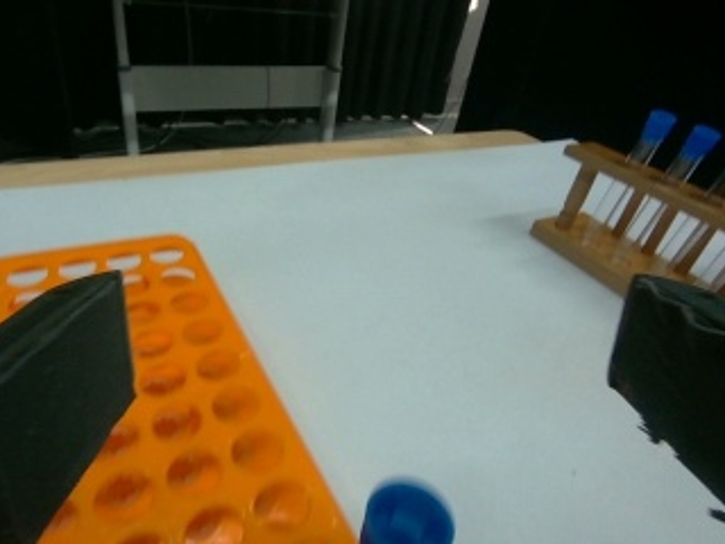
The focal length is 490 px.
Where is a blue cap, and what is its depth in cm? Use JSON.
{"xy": [406, 515], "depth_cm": 9.2}
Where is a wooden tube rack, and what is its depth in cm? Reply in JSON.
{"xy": [563, 232], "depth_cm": 42.2}
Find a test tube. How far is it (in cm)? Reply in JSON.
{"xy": [662, 119], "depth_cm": 34.1}
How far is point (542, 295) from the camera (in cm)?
36.6
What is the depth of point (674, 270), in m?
0.390
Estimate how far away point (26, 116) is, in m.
1.580
